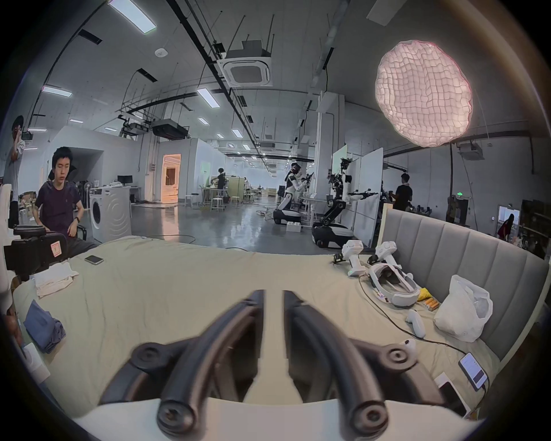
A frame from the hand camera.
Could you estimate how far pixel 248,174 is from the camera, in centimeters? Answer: Looks like 690.6 centimeters.
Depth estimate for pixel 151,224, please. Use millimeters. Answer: The camera is 3083 millimeters from pixel 151,224.
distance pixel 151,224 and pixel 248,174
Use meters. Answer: I'd say 4.692 meters.
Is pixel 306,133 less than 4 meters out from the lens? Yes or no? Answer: No.
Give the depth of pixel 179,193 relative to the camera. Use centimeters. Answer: 625.7 centimeters or so.
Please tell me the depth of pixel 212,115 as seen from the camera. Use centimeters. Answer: Estimated at 587.7 centimeters.
